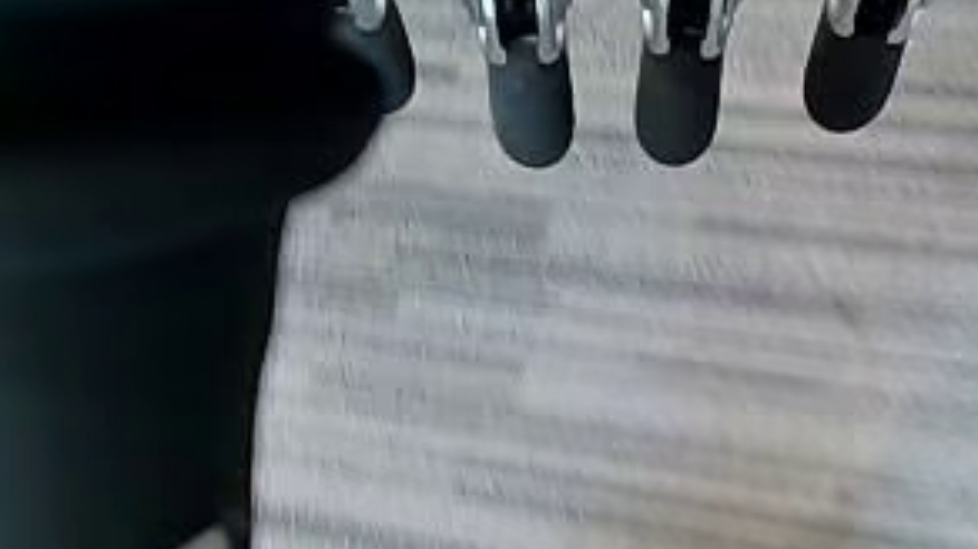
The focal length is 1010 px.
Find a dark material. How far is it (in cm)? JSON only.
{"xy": [852, 75], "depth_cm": 16.8}
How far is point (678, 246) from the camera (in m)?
0.618
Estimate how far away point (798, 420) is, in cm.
59.1
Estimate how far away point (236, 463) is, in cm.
7.0
